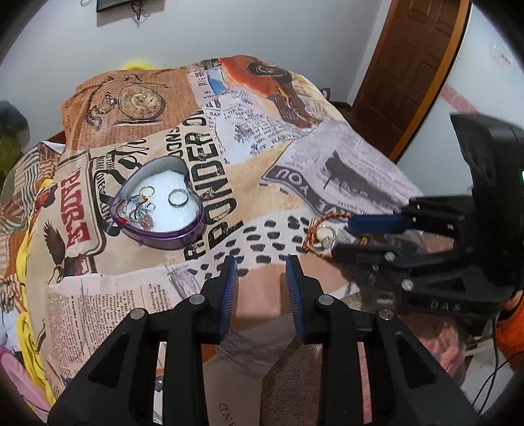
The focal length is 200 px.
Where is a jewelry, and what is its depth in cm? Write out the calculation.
Pixel: (179, 190)
Endpoints: (170, 205), (185, 190)
Size in the image = √((185 - 170)² + (205 - 190)²) = 21 px
Real size ≈ 2.1 cm
Depth = focal length · real size / size in the image = 200 · 2.1 / 21 = 20.0 cm
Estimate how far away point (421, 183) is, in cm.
95.0
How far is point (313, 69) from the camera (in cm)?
142.5
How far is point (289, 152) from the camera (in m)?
0.245
